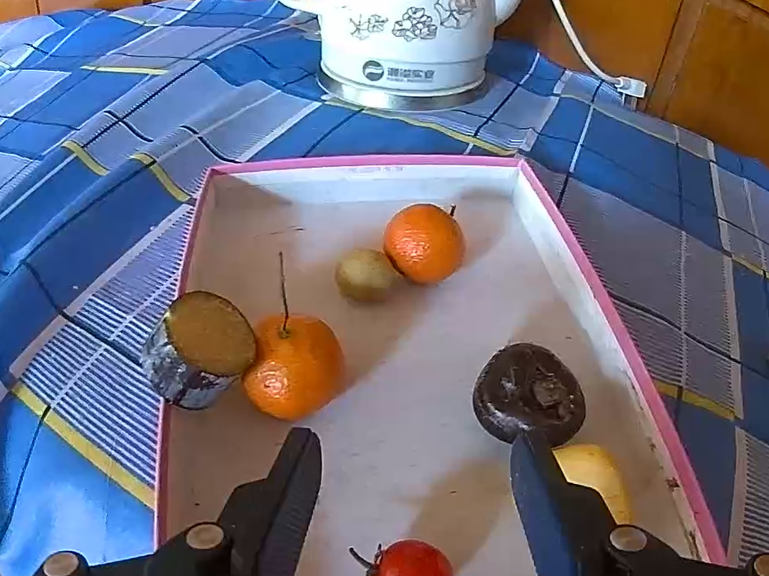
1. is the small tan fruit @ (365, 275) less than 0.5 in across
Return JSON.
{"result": false}
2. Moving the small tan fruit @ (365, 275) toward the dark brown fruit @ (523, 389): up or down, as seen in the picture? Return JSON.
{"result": "down"}
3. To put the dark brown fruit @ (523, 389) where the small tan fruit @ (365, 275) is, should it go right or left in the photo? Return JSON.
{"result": "left"}
